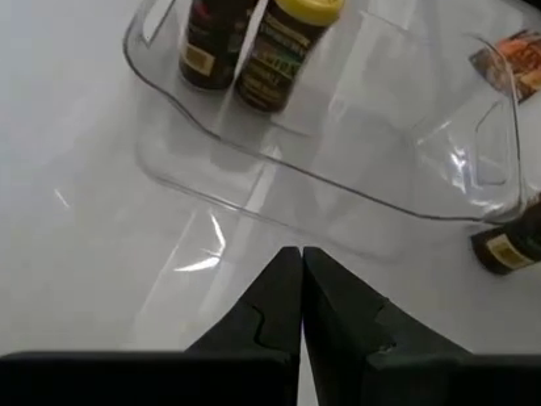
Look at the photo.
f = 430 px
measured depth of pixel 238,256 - 30.2 centimetres
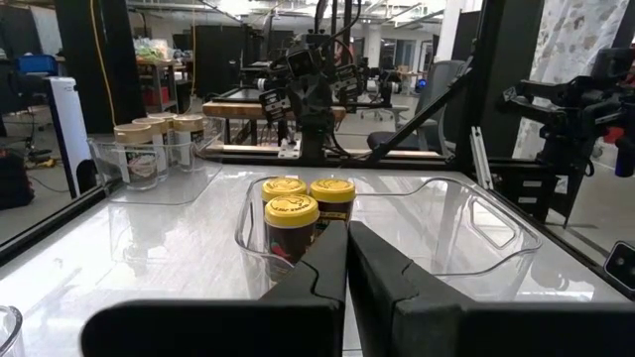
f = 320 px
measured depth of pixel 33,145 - 349.8 centimetres
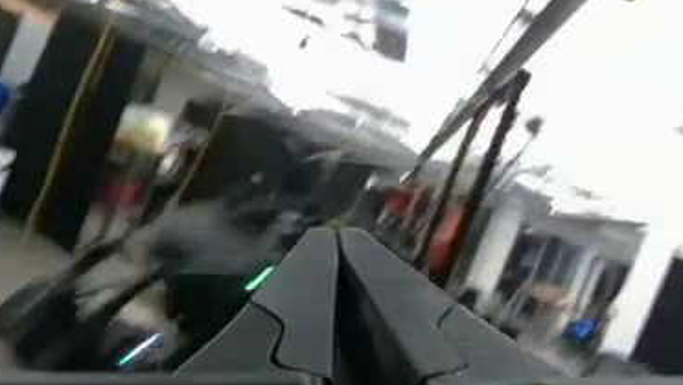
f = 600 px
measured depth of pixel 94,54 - 403.0 centimetres
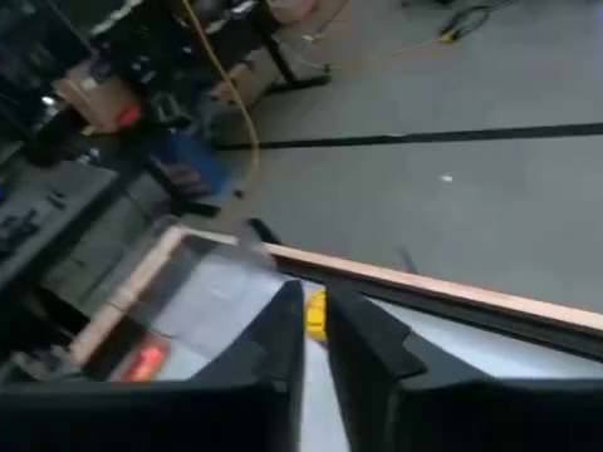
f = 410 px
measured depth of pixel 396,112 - 238.1 centimetres
